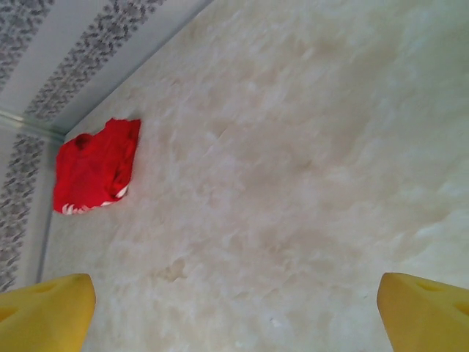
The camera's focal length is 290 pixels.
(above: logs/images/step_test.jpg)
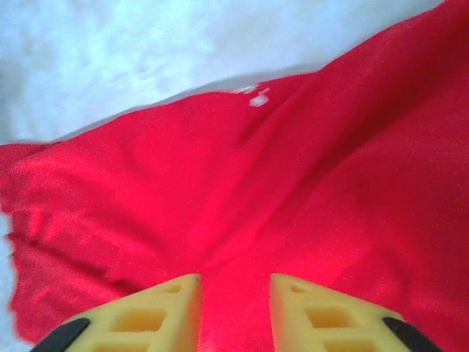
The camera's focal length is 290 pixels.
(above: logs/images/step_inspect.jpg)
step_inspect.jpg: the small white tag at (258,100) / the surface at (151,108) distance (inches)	3.8
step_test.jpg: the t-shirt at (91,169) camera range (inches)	20.5
